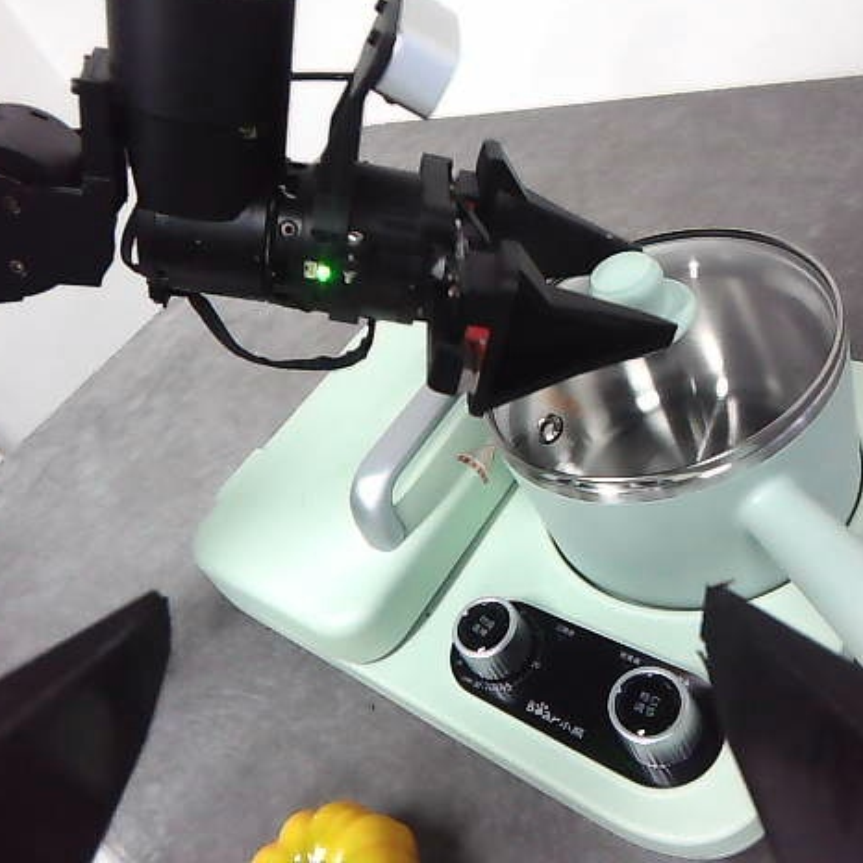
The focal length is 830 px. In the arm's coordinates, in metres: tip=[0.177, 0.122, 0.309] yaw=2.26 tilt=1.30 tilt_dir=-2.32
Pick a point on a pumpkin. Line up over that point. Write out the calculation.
Pumpkin: pixel (337, 837)
Going straight down, the gripper lands: below the picture
Offset right in the picture ≈ -0.161 m
Offset up in the picture ≈ 0.099 m
Picture right, in the arm's axes = (cos(yaw), sin(yaw)) = (cos(2.26), sin(2.26)) = (-0.636, 0.772)
Picture up, in the arm's axes = (-sin(yaw), cos(yaw)) = (-0.772, -0.636)
Move = offset right × picture right + offset up × picture up = -0.161 × (-0.636, 0.772) + 0.099 × (-0.772, -0.636) = (0.026, -0.187) m
New position = tip + move = (0.177, 0.122) + (0.026, -0.187) = (0.203, -0.065) m
Length of the move = √(0.026² + (-0.187)²) = 0.189 m
Lined up before the move (within 0.02 m)? 0.189 ≥ 0.02, so no
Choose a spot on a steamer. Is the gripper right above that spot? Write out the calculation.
Steamer: pixel (699, 495)
Going straight down, the gripper lands: below the picture
Offset right in the picture ≈ 0.037 m
Offset up in the picture ≈ 0.151 m
Picture right, in the arm's axes = (cos(yaw), sin(yaw)) = (cos(2.26), sin(2.26)) = (-0.636, 0.772)
Picture up, in the arm's axes = (-sin(yaw), cos(yaw)) = (-0.772, -0.636)
Move = offset right × picture right + offset up × picture up = 0.037 × (-0.636, 0.772) + 0.151 × (-0.772, -0.636) = (-0.140, -0.067) m
New position = tip + move = (0.177, 0.122) + (-0.140, -0.067) = (0.037, 0.055) m
Length of the move = √((-0.140)² + (-0.067)²) = 0.155 m
Lined up (within 0.02 m)? 0.155 ≥ 0.02, so no
